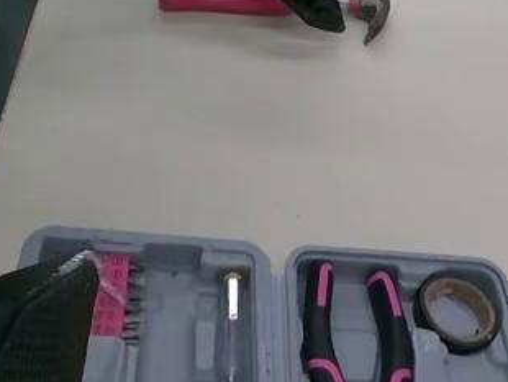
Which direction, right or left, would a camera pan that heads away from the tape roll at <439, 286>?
left
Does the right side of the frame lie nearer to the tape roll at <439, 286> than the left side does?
yes
